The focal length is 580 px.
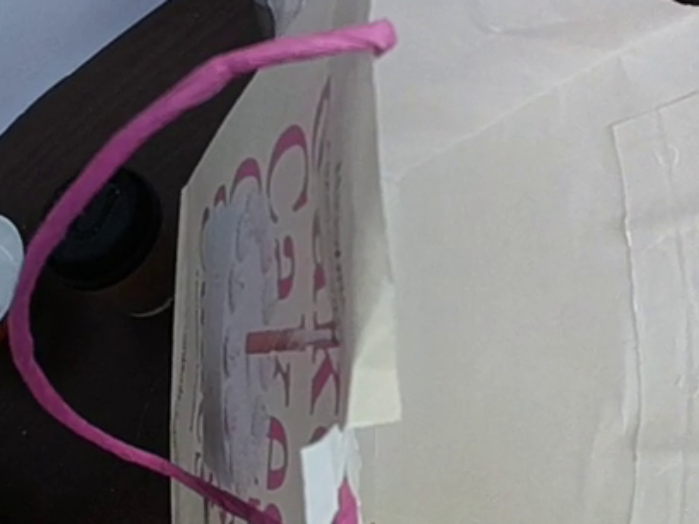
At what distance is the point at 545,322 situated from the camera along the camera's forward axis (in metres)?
0.205

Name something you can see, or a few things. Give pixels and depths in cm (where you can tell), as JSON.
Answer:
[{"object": "pink handle", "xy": [285, 55]}, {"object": "takeout coffee", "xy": [112, 245], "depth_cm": 32.7}]

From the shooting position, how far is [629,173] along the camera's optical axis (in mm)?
174

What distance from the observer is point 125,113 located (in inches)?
20.13

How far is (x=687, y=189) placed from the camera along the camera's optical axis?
0.159 metres

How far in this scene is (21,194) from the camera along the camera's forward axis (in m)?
0.482

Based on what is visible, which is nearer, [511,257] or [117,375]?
[511,257]

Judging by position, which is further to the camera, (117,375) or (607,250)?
(117,375)

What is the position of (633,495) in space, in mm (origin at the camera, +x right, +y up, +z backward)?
(94, -77, -164)

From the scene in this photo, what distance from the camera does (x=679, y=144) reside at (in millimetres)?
160

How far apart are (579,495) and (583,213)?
3.91 inches

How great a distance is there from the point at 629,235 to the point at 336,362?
12.9 cm

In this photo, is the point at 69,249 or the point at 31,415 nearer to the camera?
the point at 69,249

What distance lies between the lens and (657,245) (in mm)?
168

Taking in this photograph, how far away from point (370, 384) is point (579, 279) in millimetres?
134

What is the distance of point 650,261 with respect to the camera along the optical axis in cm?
17.0

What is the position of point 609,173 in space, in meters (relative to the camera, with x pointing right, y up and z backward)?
(0.088, 0.030, -0.181)

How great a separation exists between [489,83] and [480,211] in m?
0.053
